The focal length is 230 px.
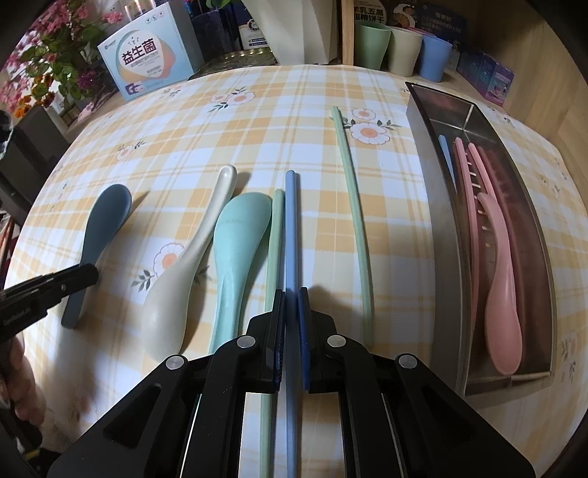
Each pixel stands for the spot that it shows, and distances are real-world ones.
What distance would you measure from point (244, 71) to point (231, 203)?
0.318 m

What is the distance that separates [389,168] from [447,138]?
4.24 inches

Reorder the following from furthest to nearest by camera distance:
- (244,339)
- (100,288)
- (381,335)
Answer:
1. (100,288)
2. (381,335)
3. (244,339)

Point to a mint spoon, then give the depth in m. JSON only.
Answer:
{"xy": [235, 243], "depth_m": 0.130}

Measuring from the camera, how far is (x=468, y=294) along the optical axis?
0.079 meters

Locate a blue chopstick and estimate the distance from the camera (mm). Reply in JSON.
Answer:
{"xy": [291, 221], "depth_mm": 149}

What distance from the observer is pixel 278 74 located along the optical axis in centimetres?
27.9

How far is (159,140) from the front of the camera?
8.99 inches

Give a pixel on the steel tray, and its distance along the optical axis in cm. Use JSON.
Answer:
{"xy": [447, 221], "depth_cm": 10.9}

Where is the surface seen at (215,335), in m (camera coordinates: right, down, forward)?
(-0.043, 0.052, 0.117)

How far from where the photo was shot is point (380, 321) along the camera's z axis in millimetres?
118

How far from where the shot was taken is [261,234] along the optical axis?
0.139m

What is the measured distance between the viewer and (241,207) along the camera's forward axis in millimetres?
141

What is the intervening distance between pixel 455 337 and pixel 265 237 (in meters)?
0.125

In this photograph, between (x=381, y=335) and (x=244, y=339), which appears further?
(x=381, y=335)

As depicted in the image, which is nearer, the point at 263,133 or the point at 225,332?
the point at 225,332

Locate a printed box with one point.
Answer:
[147,66]

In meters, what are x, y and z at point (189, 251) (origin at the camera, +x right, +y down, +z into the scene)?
(-0.067, 0.004, 0.141)

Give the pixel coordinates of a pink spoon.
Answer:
(502, 294)

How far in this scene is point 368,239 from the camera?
141mm

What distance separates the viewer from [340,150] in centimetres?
18.1

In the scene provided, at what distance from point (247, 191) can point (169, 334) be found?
0.380ft

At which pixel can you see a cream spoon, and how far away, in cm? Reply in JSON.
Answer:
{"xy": [187, 265], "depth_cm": 13.4}
